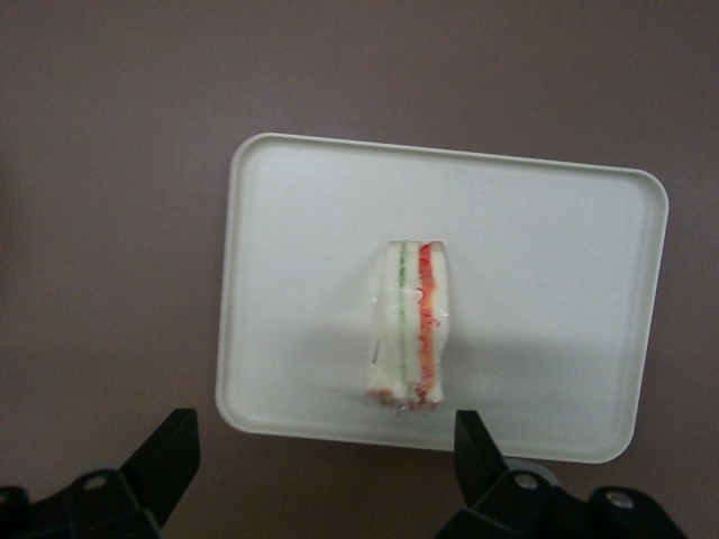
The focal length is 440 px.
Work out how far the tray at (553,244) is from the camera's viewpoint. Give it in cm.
37.8 centimeters
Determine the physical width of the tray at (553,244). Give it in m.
0.263 meters
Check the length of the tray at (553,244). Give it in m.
0.379 meters
